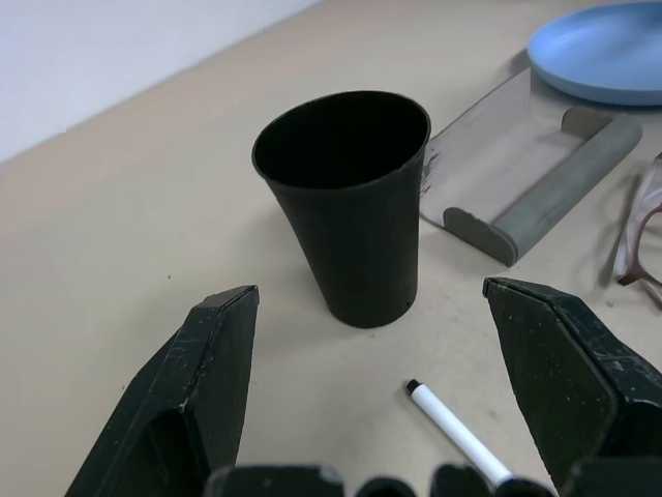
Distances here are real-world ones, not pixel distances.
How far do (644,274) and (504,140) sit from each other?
0.139 metres

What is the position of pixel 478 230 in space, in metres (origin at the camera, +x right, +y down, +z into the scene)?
(0.082, -0.011, 0.227)

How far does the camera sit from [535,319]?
82 millimetres

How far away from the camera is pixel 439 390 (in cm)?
18.2

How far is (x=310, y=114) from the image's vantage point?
19.0cm

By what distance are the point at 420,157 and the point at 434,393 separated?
0.101 m

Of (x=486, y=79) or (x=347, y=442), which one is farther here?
(x=486, y=79)

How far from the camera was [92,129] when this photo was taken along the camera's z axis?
1.451 feet

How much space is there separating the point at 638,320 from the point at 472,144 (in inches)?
5.74

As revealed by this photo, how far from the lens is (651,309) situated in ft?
0.624

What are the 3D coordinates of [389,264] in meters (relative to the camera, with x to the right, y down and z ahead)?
(0.026, 0.006, 0.181)

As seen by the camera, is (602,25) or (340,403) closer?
(340,403)

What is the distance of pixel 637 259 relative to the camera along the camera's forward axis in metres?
0.193

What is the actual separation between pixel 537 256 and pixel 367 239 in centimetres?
11.8

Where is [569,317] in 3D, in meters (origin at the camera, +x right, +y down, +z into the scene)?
(0.043, 0.012, 0.073)

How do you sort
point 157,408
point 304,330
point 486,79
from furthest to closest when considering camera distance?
point 486,79, point 304,330, point 157,408

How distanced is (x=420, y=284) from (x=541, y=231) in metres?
0.071

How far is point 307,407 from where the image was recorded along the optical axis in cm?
18.6

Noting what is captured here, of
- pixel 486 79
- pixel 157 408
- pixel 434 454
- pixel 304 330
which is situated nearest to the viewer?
pixel 157 408

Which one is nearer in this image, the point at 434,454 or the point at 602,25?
the point at 434,454

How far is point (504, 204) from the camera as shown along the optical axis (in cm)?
25.8

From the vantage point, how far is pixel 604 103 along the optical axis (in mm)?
301

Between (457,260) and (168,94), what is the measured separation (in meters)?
0.397
